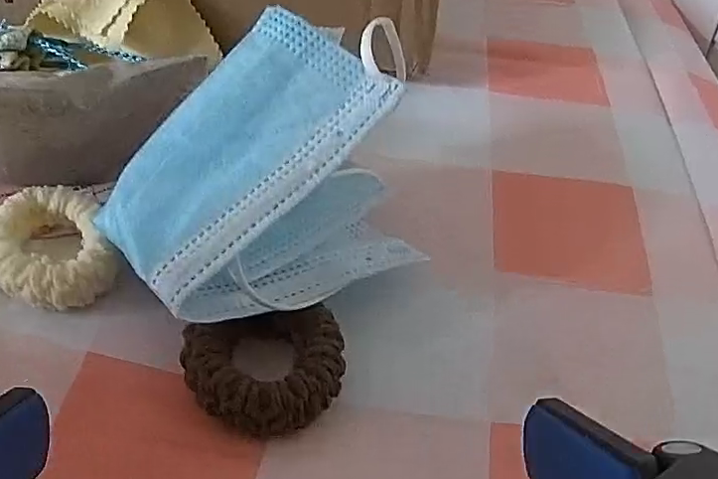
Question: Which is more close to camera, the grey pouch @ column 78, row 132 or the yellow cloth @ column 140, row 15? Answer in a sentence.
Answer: Of the grey pouch @ column 78, row 132 and the yellow cloth @ column 140, row 15, the shallower in depth is the grey pouch.

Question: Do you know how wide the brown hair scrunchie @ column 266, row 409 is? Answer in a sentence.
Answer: The real-world width of the brown hair scrunchie @ column 266, row 409 is close to 4.0 centimeters.

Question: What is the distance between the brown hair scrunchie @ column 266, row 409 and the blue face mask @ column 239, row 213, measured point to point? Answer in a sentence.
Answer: The straight-line distance between the brown hair scrunchie @ column 266, row 409 and the blue face mask @ column 239, row 213 is 5.0 centimeters.

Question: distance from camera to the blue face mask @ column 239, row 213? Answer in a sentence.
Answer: Measured from the camera, the blue face mask @ column 239, row 213 is 19.0 centimeters away.

